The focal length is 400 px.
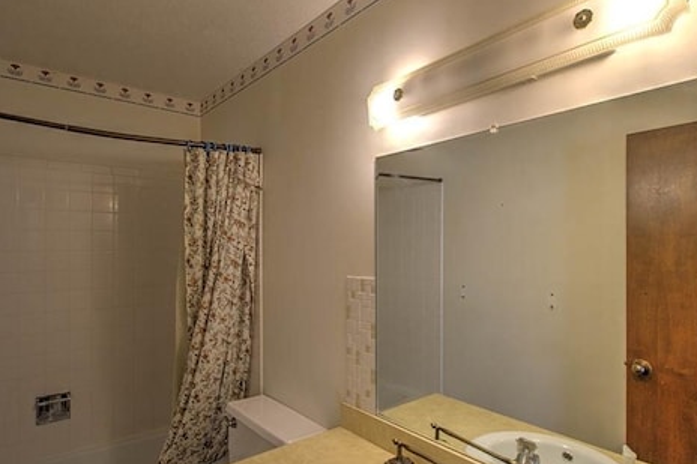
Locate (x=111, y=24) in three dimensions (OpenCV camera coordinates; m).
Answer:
(-1.01, -0.88, 1.70)

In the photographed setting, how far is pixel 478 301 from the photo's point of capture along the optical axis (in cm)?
115

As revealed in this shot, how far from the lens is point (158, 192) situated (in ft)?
8.16

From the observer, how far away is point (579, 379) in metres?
0.93

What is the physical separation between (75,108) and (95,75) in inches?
8.4

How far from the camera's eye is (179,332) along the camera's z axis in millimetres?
2121

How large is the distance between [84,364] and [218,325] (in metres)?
0.97

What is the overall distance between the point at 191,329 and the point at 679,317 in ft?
5.84

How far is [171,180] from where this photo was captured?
2.54 metres

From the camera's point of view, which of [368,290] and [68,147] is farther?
[68,147]

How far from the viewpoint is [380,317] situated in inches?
53.2

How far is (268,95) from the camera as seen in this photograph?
195 cm

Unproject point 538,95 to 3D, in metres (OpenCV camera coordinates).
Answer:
(0.45, -0.32, 0.98)

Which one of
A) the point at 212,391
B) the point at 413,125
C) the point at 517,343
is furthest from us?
the point at 212,391

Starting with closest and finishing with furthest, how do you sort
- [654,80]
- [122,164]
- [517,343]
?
[654,80] < [517,343] < [122,164]

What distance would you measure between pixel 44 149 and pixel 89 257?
62cm

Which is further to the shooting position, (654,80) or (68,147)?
(68,147)

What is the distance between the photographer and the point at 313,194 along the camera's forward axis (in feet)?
5.44

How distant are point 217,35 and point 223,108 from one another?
0.62 metres

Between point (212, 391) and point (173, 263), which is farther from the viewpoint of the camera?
point (173, 263)

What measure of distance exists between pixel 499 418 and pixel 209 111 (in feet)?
7.62

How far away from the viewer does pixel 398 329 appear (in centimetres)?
133

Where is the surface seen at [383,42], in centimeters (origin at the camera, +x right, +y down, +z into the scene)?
(11, -63, 137)
